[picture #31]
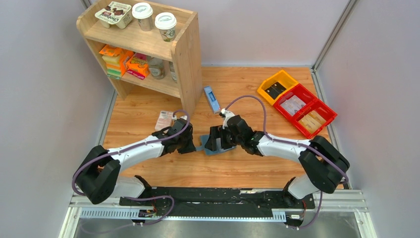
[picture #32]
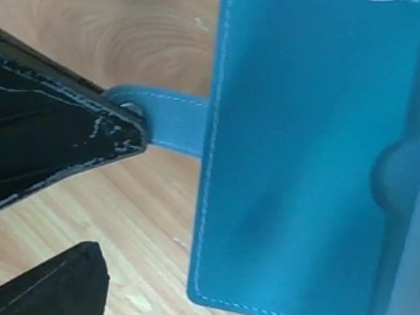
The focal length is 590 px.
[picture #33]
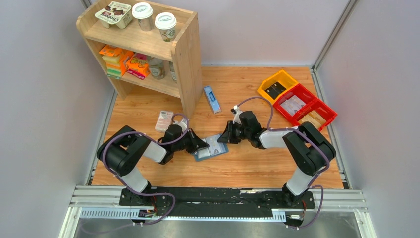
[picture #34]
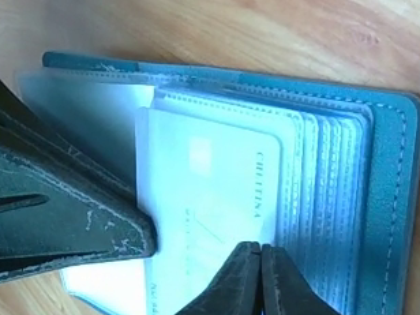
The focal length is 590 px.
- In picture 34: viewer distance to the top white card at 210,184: 6.4 in
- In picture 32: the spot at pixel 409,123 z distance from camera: 6.3 in
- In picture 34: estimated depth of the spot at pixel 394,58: 5.1 in
